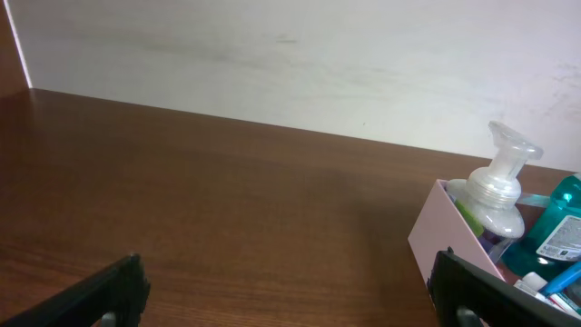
What's the horizontal offset of the teal bottle from the tool tip in this view?
(A) left: 280mm
(B) right: 280mm
-> B
How far does the arm still need to advance before the fingertips are even with the teal bottle?
(A) 786mm
(B) 289mm
(C) 175mm
(D) 476mm
-> C
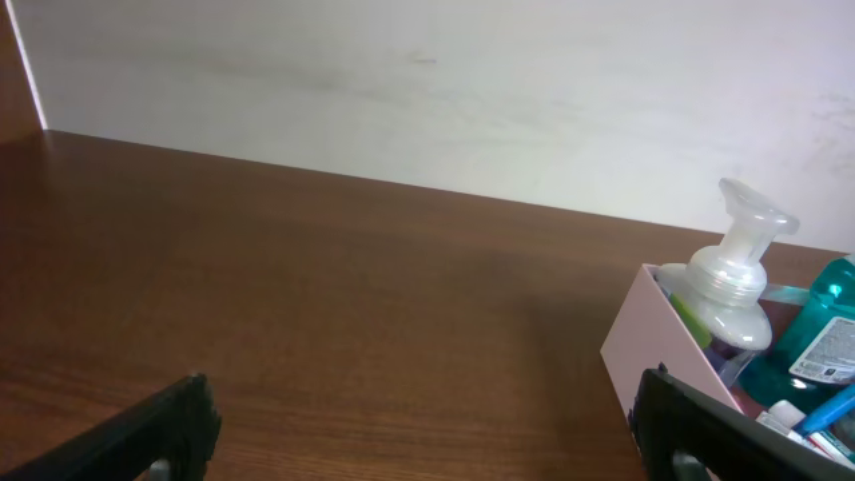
What's the horizontal offset of the teal bottle from the tool tip in this view?
(A) left: 278mm
(B) right: 278mm
-> B
How far does the arm still need to advance before the fingertips are even with the teal bottle?
(A) 117mm
(B) 261mm
(C) 175mm
-> C
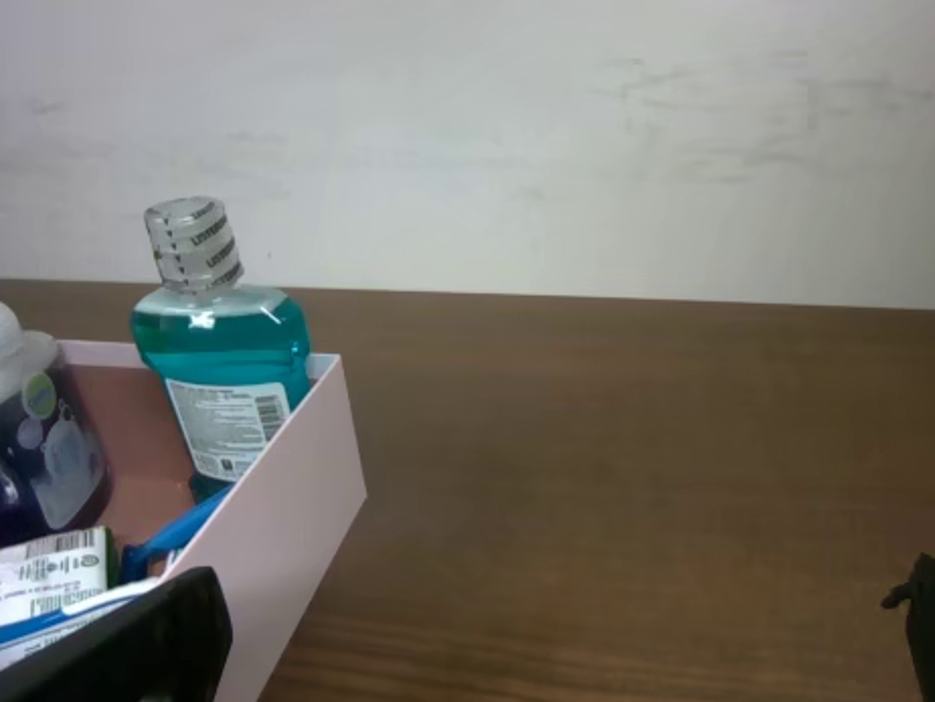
What's the horizontal offset of the teal bottle from the tool tip in this view?
(A) right: 139mm
(B) left: 139mm
-> B
How far does the arm still need to advance before the fingertips are even with the cap at (191, 235)?
(A) 90mm
(B) 191mm
(C) 279mm
(D) 131mm
-> B
